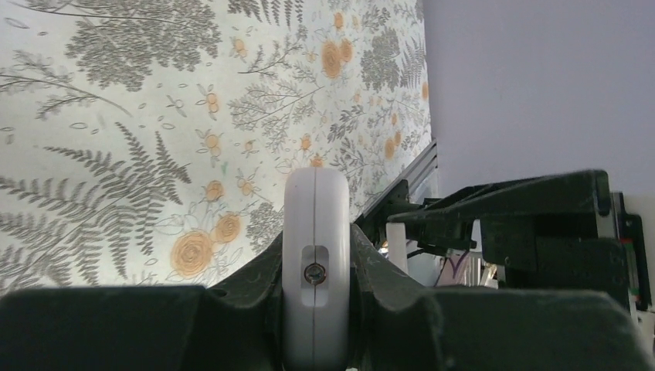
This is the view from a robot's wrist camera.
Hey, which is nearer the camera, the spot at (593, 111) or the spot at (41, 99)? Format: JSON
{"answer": "spot at (41, 99)"}

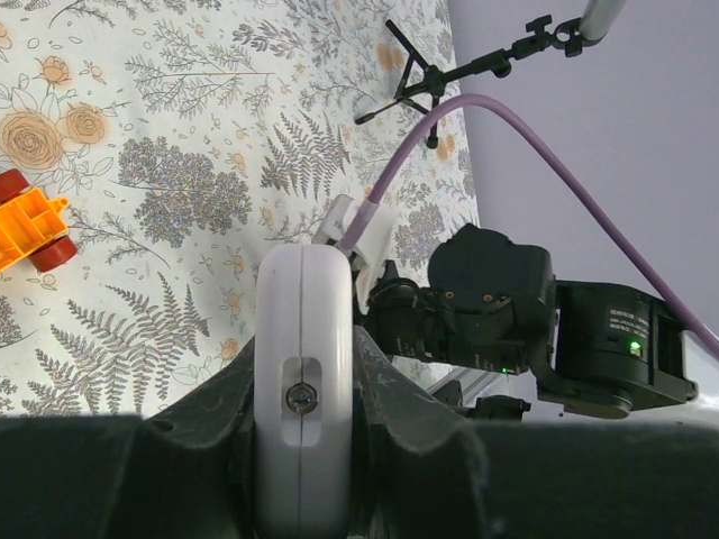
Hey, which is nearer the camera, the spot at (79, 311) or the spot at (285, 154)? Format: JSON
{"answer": "spot at (79, 311)"}

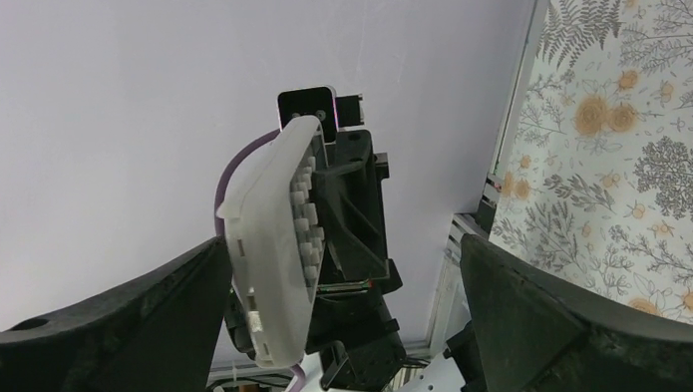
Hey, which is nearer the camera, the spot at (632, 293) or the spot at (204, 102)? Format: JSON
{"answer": "spot at (632, 293)"}

